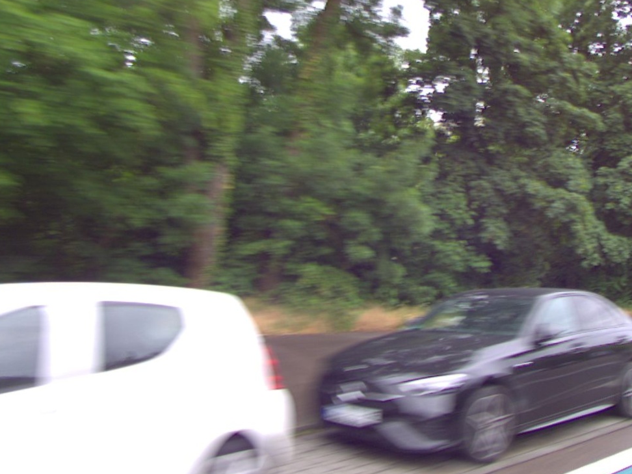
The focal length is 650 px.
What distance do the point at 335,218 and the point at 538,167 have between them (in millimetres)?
8634

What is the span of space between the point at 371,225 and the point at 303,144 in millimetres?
3319

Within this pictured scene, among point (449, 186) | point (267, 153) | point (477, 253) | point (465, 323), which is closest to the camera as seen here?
point (465, 323)

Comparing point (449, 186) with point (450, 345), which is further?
point (449, 186)

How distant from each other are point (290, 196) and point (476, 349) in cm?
859

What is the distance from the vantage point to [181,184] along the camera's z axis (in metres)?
10.9

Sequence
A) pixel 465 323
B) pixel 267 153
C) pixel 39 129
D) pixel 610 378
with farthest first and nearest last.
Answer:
pixel 267 153 → pixel 39 129 → pixel 465 323 → pixel 610 378

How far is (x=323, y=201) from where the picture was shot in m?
14.0

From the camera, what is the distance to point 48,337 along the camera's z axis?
128 inches

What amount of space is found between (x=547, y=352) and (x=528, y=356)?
13.1 inches

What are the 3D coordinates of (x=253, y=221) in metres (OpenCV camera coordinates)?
(-1.32, -0.31, 13.88)

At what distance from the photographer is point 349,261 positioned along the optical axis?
593 inches

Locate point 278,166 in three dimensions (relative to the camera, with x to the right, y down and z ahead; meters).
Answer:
(-0.78, -1.42, 13.73)

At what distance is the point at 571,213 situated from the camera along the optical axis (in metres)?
17.2

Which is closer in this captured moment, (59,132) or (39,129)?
(39,129)

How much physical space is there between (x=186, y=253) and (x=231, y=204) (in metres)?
1.45

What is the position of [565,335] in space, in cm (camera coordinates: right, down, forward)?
(246, 94, 627)

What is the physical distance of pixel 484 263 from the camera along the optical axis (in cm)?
1708

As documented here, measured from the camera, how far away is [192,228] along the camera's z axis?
10903 mm

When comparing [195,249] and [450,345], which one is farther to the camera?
[195,249]

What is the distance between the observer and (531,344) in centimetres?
601

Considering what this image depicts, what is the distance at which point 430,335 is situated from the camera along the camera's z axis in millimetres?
6065

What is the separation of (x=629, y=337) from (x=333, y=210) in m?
9.14
